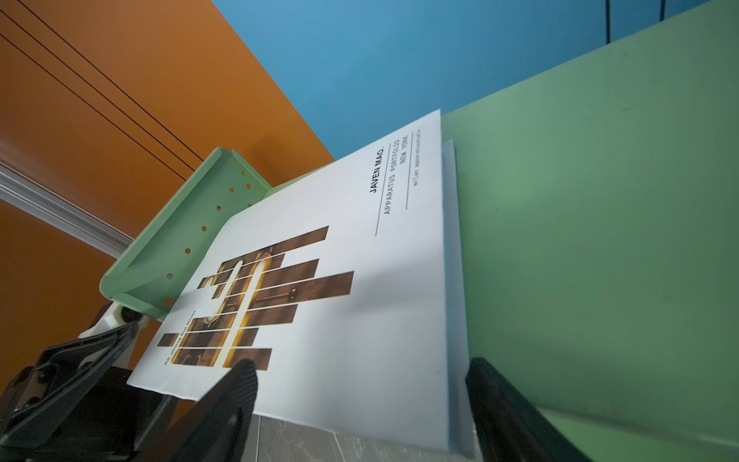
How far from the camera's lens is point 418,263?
11.5 cm

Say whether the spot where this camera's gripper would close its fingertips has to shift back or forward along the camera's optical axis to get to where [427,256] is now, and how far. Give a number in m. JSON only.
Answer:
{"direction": "forward", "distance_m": 0.020}

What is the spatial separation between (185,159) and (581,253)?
52.4cm

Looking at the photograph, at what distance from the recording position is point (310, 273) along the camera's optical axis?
0.511ft

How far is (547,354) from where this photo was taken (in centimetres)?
9.2

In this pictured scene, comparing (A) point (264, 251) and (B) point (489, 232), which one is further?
(A) point (264, 251)

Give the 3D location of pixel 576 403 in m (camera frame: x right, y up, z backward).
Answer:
(0.067, -0.052, -0.081)

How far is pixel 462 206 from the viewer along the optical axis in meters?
0.154

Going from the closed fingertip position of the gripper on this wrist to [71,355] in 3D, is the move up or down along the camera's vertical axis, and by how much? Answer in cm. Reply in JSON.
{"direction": "down", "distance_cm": 4.6}

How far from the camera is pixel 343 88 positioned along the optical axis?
319 millimetres

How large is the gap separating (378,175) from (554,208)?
0.320 feet

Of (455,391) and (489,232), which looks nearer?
(455,391)

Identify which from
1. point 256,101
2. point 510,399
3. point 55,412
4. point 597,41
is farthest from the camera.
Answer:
point 256,101

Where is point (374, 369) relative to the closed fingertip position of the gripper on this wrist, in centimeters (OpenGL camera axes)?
(0.6, -0.2, -0.5)

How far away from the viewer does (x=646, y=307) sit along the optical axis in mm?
84

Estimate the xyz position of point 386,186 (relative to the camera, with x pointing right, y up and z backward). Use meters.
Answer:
(0.016, 0.022, -0.162)

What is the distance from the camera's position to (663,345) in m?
0.077

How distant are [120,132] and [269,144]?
0.249 meters

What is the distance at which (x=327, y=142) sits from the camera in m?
0.376

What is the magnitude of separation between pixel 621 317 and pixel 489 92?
0.282 m

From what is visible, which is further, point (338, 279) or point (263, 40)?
point (263, 40)

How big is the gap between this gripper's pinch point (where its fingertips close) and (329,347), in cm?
2.6

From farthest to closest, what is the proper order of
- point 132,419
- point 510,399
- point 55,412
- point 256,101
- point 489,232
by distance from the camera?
point 256,101, point 132,419, point 55,412, point 489,232, point 510,399

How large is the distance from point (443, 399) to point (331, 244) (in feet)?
0.327

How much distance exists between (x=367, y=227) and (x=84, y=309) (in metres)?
0.768

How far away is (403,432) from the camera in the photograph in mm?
83

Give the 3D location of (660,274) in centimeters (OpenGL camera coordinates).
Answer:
(10.0, -1.6, -8.6)
